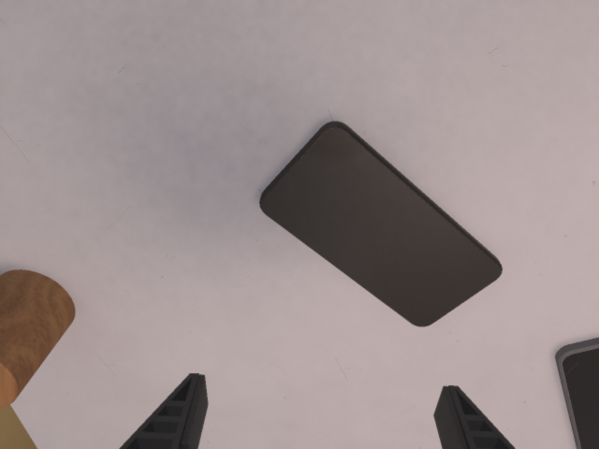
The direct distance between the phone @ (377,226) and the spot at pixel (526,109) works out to 10 centimeters.
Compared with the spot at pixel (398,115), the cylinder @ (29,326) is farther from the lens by 4 centimeters.
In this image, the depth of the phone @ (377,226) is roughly 25 centimeters.
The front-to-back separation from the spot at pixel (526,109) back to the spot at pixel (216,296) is 8 centimeters.
